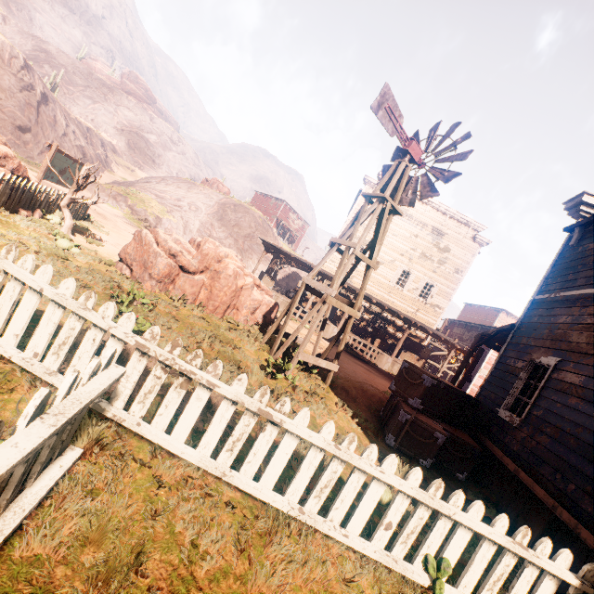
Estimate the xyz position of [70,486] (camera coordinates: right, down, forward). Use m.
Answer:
(-1.65, 1.38, 2.17)

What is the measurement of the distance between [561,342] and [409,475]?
19.3 ft

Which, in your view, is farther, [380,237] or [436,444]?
[380,237]

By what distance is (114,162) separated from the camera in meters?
47.9

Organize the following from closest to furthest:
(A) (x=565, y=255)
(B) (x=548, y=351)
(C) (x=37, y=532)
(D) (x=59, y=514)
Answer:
(C) (x=37, y=532) → (D) (x=59, y=514) → (B) (x=548, y=351) → (A) (x=565, y=255)

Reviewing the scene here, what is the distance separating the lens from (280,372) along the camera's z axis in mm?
7352

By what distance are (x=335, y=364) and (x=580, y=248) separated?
7039mm

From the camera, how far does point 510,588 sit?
3.03 m

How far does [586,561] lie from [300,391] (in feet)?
16.3

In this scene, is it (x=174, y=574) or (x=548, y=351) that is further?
(x=548, y=351)

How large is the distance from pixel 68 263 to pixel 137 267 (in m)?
1.72

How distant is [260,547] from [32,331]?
3719 millimetres

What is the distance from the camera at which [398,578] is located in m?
2.95

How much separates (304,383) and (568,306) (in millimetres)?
6445

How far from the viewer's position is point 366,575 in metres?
2.79

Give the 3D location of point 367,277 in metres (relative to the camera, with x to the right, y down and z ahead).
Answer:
(1.99, -0.54, 8.45)

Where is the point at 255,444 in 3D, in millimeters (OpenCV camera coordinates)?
(-412, 1469, 2965)

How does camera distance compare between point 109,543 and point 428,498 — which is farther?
point 428,498

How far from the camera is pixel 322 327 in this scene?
9.36 metres

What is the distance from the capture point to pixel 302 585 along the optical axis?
2449 millimetres

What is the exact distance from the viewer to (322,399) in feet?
22.9

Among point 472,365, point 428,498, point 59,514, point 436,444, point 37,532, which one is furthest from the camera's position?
point 472,365

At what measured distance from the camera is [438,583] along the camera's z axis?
2.87 meters
